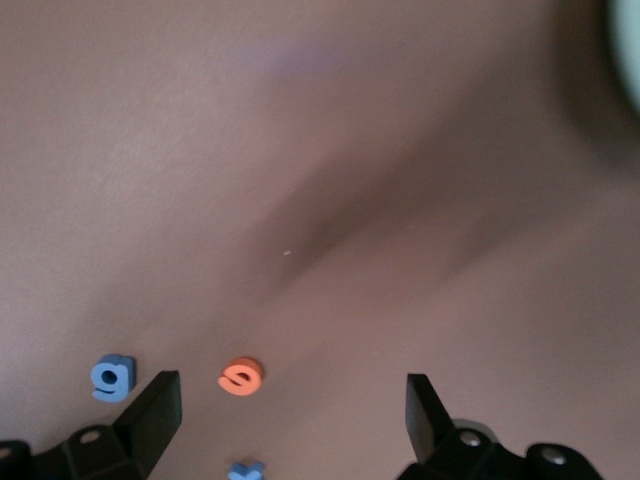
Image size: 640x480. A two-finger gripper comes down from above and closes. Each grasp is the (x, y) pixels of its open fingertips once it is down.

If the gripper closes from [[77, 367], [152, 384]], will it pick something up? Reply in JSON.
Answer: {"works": true}

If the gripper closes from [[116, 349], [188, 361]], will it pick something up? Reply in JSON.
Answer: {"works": false, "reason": "slips"}

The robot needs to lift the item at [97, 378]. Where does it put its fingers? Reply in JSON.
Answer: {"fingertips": [[79, 370], [151, 380]]}

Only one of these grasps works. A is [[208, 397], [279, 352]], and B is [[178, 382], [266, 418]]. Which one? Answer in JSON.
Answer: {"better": "A", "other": "misses"}

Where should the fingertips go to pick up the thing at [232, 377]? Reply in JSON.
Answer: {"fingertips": [[204, 366], [277, 381]]}

